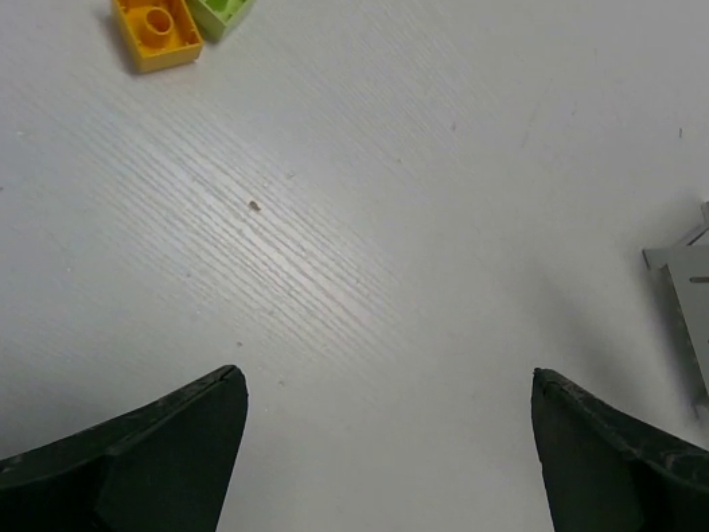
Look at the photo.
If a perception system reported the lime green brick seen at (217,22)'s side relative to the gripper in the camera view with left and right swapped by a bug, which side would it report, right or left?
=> right
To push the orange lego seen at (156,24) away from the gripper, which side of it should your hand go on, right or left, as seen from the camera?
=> right
